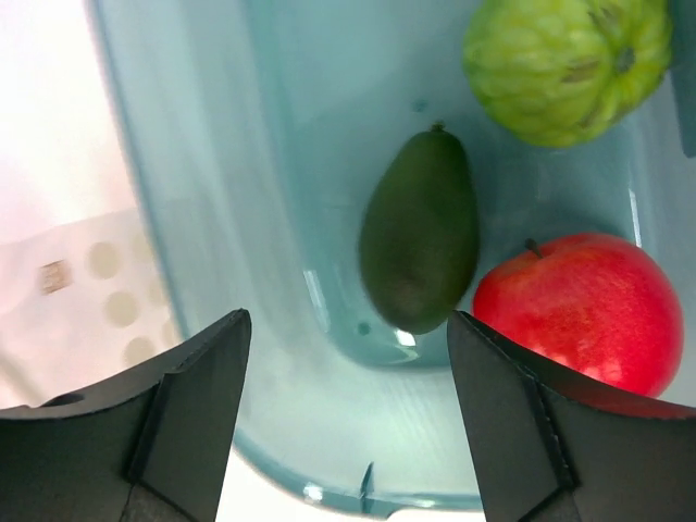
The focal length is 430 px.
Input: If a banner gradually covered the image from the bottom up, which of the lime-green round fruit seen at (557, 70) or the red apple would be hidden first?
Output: The red apple.
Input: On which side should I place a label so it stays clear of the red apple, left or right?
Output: Left.
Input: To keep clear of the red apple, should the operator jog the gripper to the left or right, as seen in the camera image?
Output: Left.
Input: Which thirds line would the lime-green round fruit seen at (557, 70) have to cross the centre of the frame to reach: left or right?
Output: Left.
